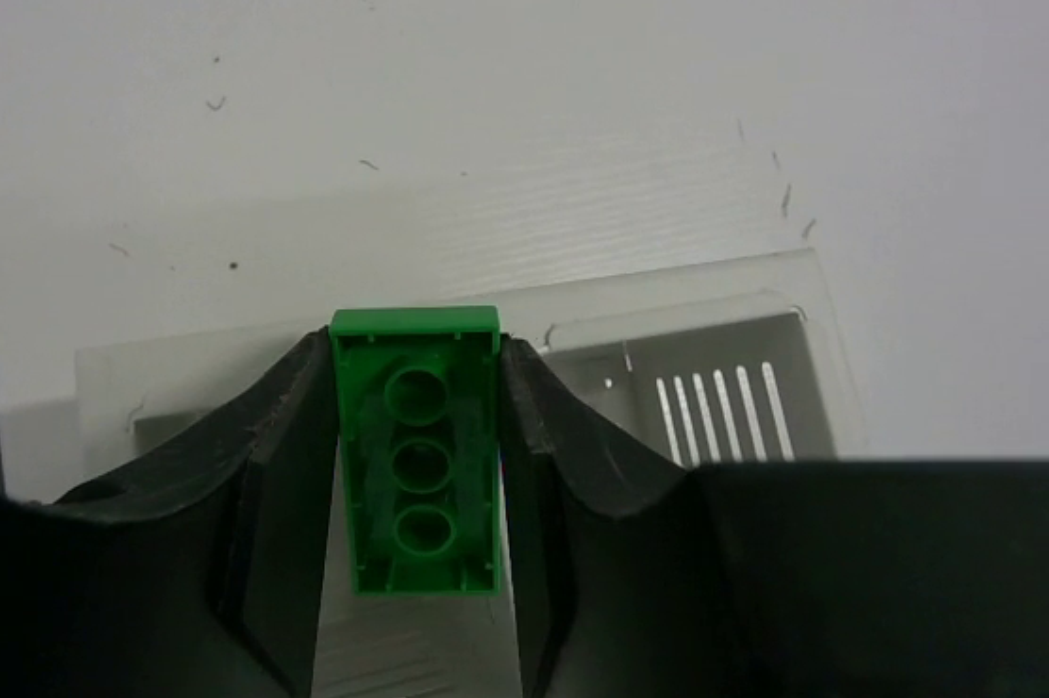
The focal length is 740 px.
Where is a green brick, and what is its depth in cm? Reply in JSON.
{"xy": [414, 366], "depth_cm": 13.7}
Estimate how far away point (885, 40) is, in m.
0.40
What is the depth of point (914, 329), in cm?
35.5
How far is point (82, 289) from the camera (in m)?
0.28
